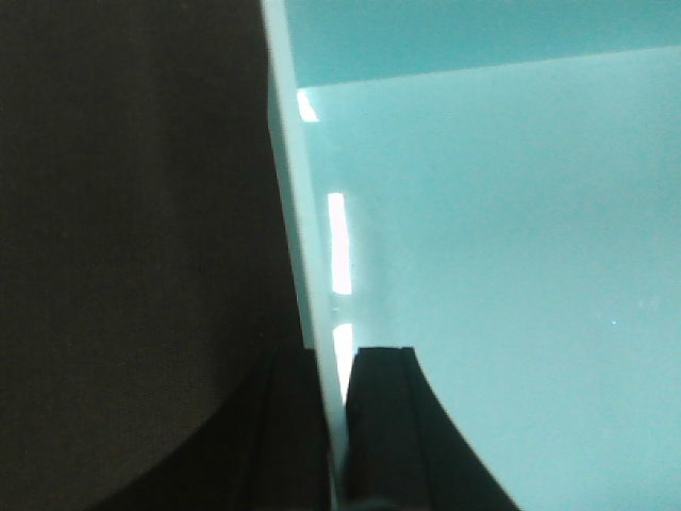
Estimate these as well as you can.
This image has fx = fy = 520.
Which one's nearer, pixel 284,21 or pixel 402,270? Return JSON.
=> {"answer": "pixel 284,21"}
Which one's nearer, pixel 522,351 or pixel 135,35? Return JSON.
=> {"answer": "pixel 522,351"}
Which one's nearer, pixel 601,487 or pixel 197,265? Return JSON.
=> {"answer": "pixel 601,487"}
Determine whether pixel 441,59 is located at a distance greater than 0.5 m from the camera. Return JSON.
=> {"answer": false}
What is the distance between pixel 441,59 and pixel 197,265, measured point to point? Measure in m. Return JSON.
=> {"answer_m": 0.162}
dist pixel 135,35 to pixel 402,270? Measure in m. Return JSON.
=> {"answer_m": 0.209}
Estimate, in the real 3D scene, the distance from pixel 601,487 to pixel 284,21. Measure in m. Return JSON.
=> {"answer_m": 0.210}
